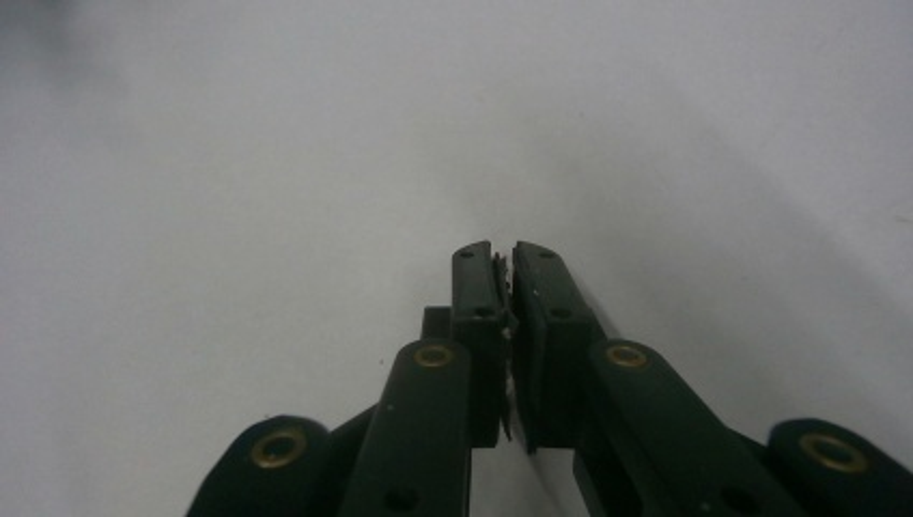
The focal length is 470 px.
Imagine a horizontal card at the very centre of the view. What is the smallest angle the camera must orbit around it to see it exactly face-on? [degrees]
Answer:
24 deg.
